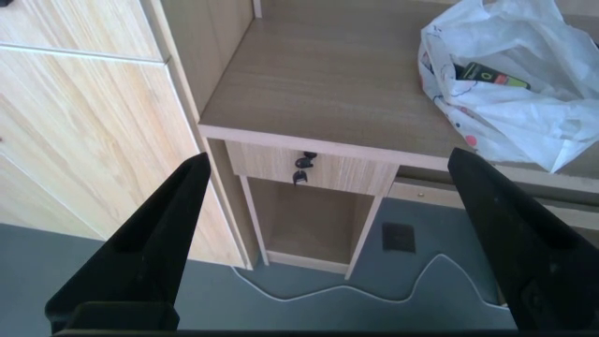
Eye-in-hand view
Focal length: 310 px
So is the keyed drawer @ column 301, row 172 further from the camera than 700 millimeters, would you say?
no
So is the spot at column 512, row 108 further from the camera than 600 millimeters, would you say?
no
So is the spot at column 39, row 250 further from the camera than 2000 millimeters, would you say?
no
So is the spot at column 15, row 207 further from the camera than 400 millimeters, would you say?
yes
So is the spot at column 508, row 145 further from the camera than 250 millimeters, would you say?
yes
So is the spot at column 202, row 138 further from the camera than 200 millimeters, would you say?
yes
